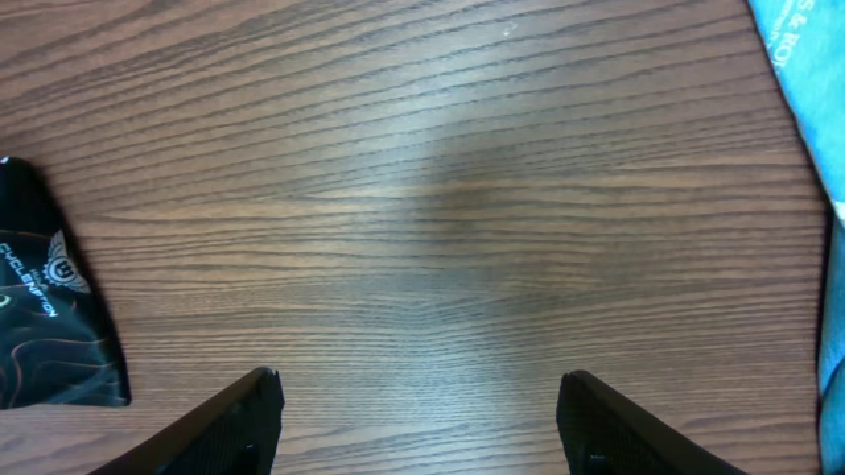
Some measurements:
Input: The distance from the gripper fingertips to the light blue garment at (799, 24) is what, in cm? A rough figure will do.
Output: 26 centimetres
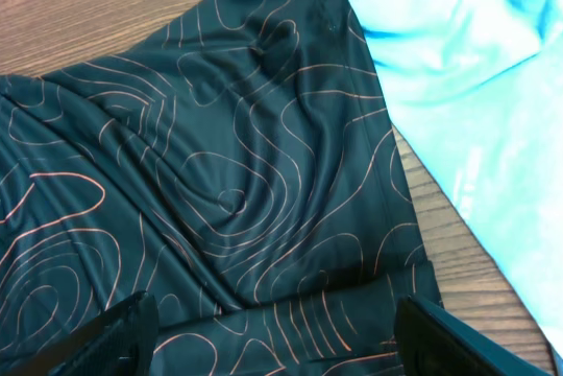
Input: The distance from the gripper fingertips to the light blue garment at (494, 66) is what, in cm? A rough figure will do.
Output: 20 centimetres
